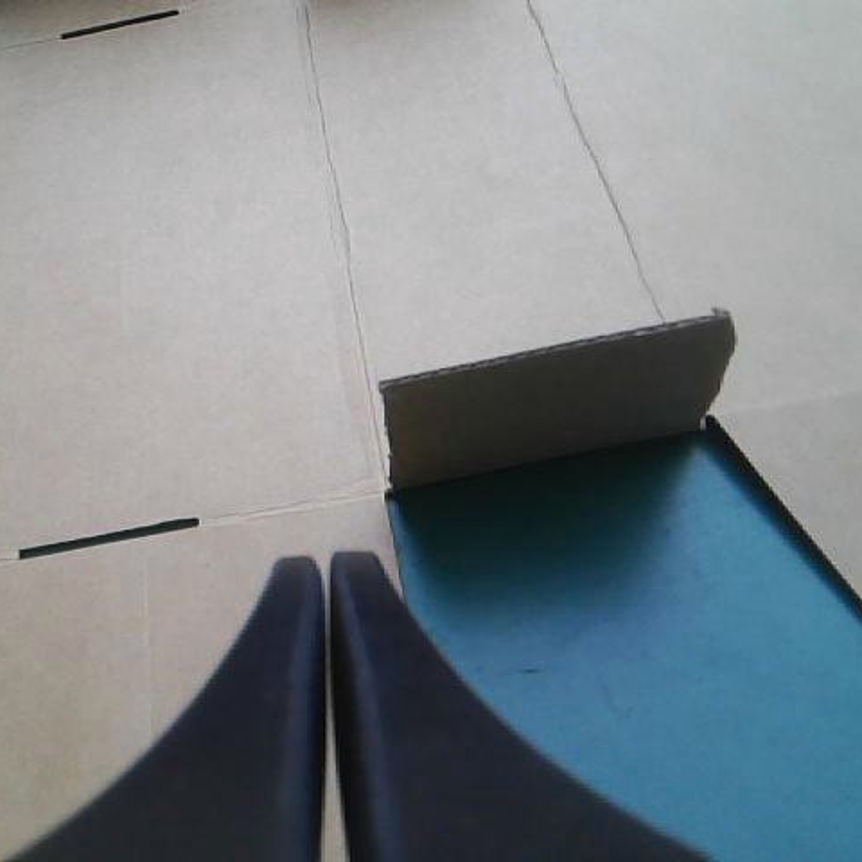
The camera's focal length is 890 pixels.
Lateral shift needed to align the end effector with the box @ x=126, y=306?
Taken left-right from the claw, the box @ x=126, y=306 is located 7.1cm to the left.
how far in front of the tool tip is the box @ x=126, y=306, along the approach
Counting only the direction the gripper points, the box @ x=126, y=306 is ahead of the jaw tips by 22.5cm.
